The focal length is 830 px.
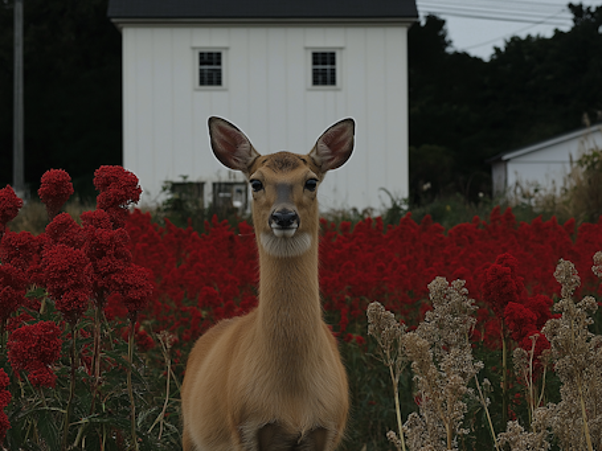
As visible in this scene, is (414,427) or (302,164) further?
(302,164)

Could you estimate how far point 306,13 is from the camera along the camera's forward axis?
76.5ft

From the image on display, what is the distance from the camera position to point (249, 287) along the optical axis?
639 centimetres

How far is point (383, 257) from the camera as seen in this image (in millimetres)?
5833

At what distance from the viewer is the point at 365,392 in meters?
5.10

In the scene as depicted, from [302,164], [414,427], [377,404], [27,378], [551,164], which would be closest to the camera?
[414,427]

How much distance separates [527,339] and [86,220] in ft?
5.91

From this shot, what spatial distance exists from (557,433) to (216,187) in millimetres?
20632

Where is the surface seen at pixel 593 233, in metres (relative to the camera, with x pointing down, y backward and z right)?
(0.06, -6.31, 2.20)

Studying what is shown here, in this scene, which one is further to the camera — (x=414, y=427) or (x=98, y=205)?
(x=98, y=205)

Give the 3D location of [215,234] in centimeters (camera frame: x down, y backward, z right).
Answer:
(8, -703, -73)

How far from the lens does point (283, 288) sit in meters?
3.31

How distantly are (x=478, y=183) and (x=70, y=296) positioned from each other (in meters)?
35.0

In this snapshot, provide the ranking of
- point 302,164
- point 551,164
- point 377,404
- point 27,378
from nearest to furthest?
point 27,378 → point 302,164 → point 377,404 → point 551,164

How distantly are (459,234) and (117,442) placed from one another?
3.87 metres

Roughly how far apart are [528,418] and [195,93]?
66.2ft

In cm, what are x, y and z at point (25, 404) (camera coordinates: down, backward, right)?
(62, -288, -95)

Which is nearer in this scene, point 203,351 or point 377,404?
point 203,351

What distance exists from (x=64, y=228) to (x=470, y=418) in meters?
1.84

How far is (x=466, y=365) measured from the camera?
2.65m

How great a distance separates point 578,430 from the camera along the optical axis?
2409mm

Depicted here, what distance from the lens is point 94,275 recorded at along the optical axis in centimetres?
277

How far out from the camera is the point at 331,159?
3.75m
